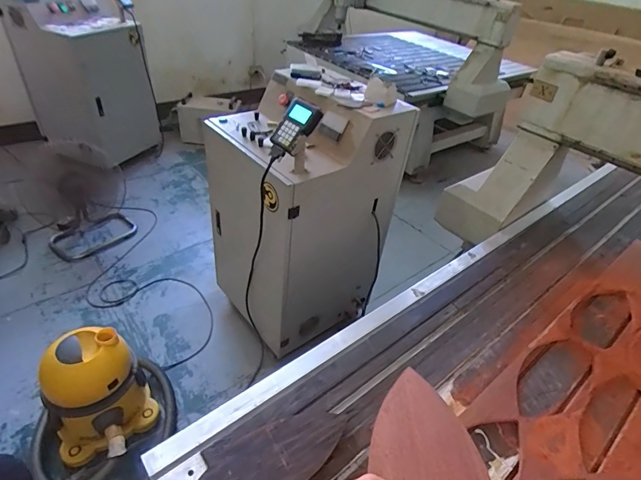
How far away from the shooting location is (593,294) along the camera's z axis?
1179 millimetres

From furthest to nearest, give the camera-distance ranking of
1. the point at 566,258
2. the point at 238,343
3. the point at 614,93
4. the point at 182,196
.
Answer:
the point at 182,196, the point at 238,343, the point at 566,258, the point at 614,93

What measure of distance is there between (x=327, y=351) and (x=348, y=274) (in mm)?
774

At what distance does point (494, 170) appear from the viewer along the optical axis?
1455 mm

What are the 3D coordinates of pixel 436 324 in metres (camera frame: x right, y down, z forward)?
(0.309, 0.226, 1.032)

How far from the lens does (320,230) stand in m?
1.451

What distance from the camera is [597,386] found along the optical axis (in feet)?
3.014

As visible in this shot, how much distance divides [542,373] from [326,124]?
974 millimetres

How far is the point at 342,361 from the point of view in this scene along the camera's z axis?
908 mm

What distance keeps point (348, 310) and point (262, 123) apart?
0.930m

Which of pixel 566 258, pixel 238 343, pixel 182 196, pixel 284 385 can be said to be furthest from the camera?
pixel 182 196

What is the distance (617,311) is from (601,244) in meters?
0.374

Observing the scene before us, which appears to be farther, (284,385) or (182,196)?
(182,196)

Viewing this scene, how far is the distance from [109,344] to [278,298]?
624mm

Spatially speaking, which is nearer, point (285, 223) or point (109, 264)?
point (285, 223)

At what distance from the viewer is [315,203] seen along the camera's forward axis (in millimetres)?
1316

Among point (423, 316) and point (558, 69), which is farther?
point (558, 69)

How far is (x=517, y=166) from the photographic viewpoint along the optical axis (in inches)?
55.67

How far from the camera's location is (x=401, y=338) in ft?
3.207

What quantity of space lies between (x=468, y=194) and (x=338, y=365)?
3.066ft

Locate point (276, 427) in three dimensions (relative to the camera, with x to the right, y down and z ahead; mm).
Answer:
(-85, 364, 752)

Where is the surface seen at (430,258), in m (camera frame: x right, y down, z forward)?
(0.703, 0.121, 2.470)

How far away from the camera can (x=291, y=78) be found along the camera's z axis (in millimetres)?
1484
